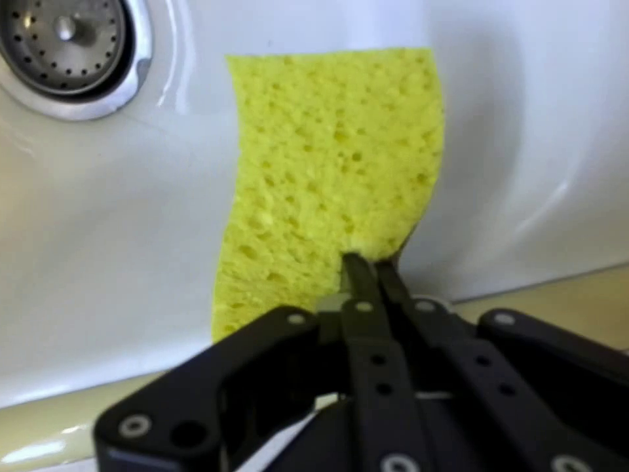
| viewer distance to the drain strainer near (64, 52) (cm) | 28.9 |
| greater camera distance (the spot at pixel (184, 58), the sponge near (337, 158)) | spot at pixel (184, 58) |
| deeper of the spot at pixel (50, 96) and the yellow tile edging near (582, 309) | spot at pixel (50, 96) |
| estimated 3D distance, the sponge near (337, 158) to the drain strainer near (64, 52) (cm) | 23.0 |
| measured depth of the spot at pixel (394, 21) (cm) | 26.9 |
